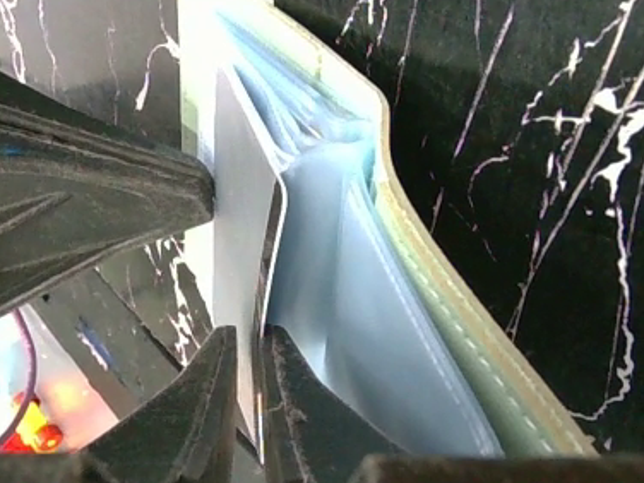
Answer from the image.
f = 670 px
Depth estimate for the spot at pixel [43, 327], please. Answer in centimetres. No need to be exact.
49 centimetres

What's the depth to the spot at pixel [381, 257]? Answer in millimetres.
124 millimetres

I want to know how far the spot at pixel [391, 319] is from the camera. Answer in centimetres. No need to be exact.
12 centimetres

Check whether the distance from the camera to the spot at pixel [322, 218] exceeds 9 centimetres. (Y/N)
Y

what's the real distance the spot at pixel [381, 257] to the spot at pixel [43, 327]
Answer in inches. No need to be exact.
17 inches

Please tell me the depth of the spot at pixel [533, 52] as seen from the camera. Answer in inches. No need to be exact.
4 inches

